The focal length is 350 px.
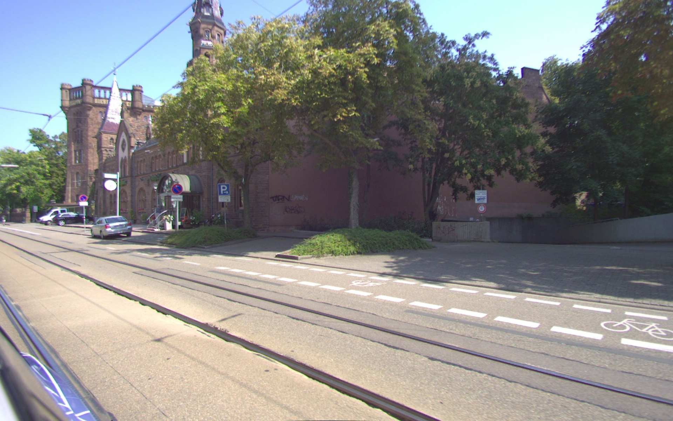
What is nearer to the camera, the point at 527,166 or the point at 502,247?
the point at 502,247

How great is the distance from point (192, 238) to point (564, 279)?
49.5 feet

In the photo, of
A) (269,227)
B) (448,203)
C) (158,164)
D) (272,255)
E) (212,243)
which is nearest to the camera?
(272,255)

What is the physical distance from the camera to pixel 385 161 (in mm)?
22551

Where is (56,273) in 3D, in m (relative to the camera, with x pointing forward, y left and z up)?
(9.12, 7.18, -1.63)

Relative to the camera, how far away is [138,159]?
38.4 meters

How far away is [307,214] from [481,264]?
54.4 feet

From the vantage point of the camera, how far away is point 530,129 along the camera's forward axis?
15842 millimetres

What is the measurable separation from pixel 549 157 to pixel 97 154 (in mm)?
53303

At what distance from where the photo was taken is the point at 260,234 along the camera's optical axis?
2407 cm

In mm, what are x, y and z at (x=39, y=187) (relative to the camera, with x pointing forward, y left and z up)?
(76246, 63718, 4645)

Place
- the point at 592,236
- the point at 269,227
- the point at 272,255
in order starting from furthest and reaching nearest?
the point at 269,227 > the point at 592,236 > the point at 272,255

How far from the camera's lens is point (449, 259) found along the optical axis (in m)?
10.9

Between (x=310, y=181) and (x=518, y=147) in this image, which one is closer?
(x=518, y=147)

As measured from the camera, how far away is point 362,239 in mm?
13081

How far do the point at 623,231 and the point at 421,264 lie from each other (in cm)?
1477

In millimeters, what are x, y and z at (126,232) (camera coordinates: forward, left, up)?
(23648, 13852, -1541)

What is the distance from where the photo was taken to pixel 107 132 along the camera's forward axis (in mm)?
46532

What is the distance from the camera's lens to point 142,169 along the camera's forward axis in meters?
38.2

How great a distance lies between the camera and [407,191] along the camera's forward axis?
2832cm

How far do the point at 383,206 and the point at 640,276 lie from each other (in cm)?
2008

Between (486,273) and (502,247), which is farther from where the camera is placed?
(502,247)

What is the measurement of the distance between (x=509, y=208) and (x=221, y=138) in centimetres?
2691
